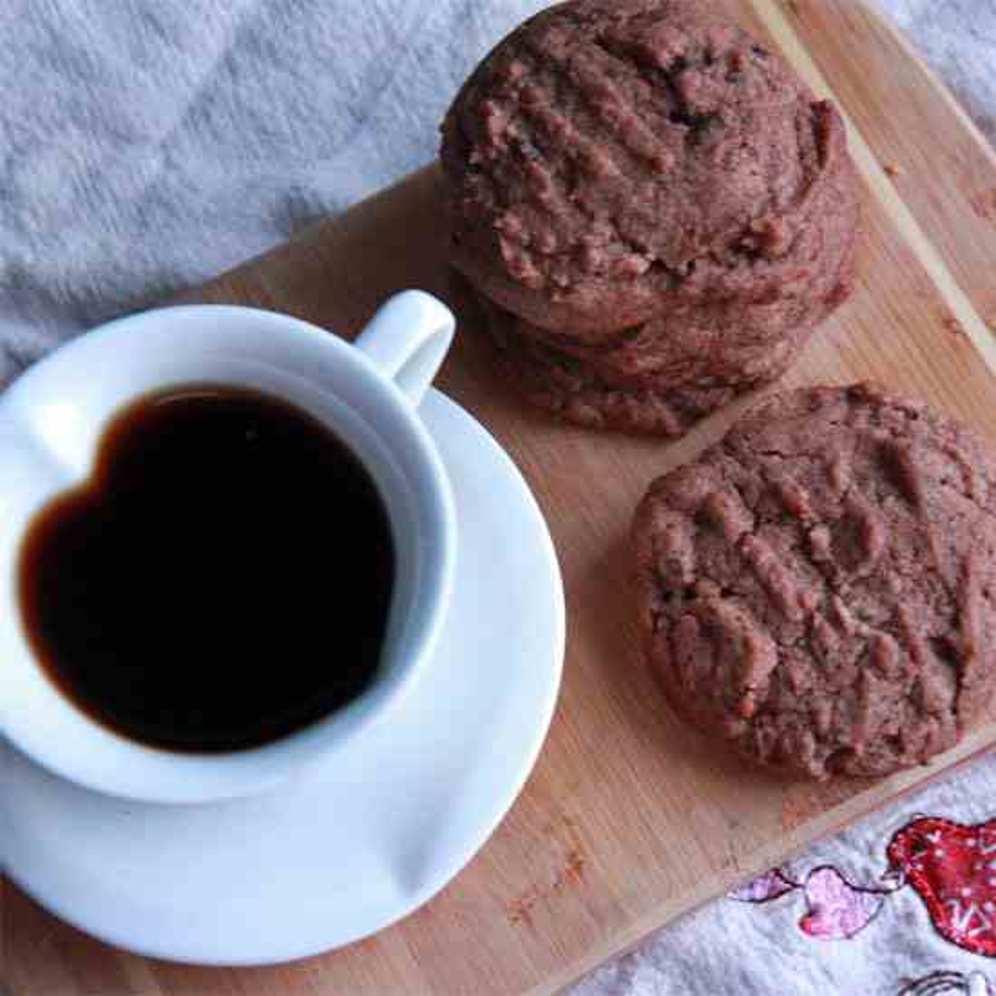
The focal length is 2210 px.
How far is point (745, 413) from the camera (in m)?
0.412
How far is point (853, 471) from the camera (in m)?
0.400
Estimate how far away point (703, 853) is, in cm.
40.2
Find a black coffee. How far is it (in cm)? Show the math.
Position in the image: (212, 574)
Opposite edges: (49, 672), (368, 477)
Apparent span = √((368 - 49)² + (672 - 477)²) = 374 px
Actual span ≈ 6.2 cm
Distance = focal length × actual span / apparent span = 2210 × 6.2 / 374 = 36.6 cm
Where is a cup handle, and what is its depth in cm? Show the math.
Position in the image: (408, 341)
Opposite edges: (402, 392), (417, 290)
Apparent span = √((417 - 402)² + (392 - 290)²) = 103 px
Actual span ≈ 1.7 cm
Distance = focal length × actual span / apparent span = 2210 × 1.7 / 103 = 36.5 cm
